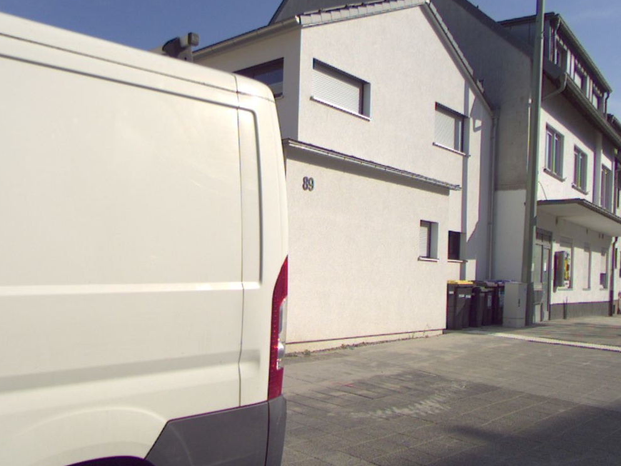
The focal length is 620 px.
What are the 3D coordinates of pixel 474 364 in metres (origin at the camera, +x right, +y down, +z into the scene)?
(2.40, 1.90, 9.63)

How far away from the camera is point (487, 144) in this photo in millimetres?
17471

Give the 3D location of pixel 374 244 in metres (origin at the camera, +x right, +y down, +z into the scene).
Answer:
(1.12, 0.21, 11.58)

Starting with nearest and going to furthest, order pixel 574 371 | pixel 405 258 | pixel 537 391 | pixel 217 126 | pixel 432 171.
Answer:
1. pixel 217 126
2. pixel 537 391
3. pixel 574 371
4. pixel 405 258
5. pixel 432 171

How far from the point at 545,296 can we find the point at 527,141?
160 inches

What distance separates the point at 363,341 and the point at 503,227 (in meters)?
7.94

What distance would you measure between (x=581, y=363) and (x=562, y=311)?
34.8 feet

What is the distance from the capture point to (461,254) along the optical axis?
16.5m

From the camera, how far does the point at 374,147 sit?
13.0 m

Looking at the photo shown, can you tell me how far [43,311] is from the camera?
181 cm

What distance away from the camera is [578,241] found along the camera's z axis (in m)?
22.0

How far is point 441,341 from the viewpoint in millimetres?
11810

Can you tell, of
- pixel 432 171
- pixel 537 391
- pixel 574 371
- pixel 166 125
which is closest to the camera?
pixel 166 125

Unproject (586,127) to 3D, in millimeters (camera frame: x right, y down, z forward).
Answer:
(9148, -3333, 22974)

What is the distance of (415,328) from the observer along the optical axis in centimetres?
1276

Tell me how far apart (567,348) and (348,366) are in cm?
495

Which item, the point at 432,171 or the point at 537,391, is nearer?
the point at 537,391

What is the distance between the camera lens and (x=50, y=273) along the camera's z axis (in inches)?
72.5

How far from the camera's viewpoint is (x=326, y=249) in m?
10.4

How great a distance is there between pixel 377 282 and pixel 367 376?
3.70 metres

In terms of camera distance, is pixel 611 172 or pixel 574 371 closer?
pixel 574 371

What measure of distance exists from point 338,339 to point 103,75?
9.04 meters

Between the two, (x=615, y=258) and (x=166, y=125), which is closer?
(x=166, y=125)
